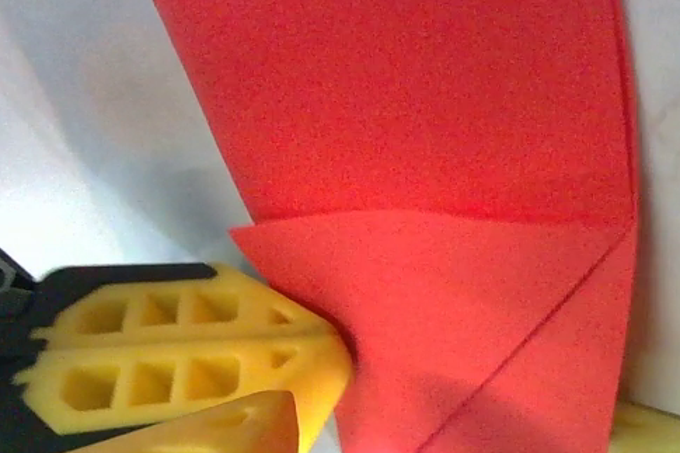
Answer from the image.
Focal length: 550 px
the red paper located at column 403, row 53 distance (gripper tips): 6.0 cm
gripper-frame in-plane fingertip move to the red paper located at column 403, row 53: left 0.4 cm / up 5.7 cm
